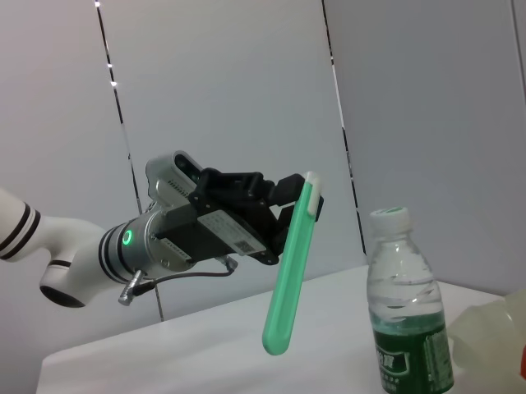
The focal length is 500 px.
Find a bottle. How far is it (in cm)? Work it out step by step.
Pixel: (406, 308)
Edge pixels: (369, 307), (441, 297)
Size in the image = √((441 - 369)² + (307 - 297)²) = 73 px
Actual size ≈ 5.7 cm
Depth = focal length · actual size / size in the image = 500 · 5.7 / 73 = 39.0 cm
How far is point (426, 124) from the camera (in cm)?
75.2
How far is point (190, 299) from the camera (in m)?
0.882
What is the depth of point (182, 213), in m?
0.424
